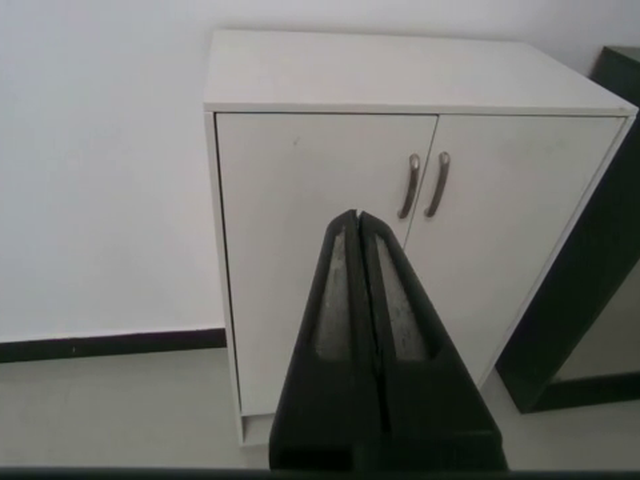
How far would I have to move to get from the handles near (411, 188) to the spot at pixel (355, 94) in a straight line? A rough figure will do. Roughly 0.11 m.
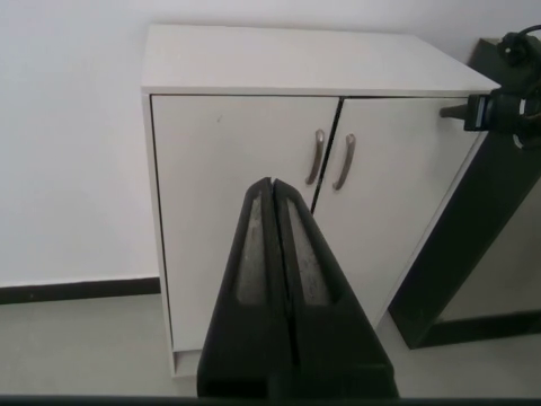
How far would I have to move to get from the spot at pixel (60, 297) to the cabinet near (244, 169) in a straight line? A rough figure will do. Roughly 0.65 m.
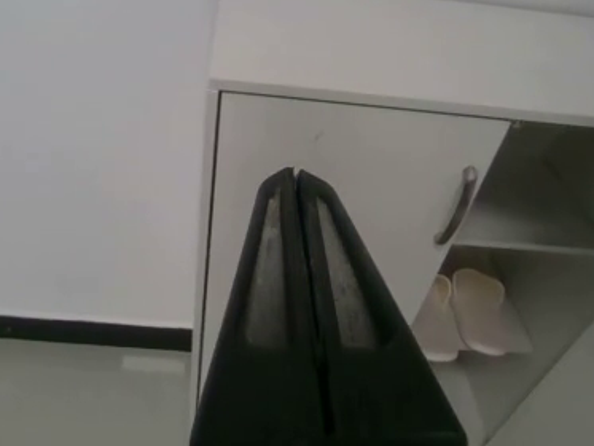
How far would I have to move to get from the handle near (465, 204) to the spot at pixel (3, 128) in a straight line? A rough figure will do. Roughly 0.51 m.
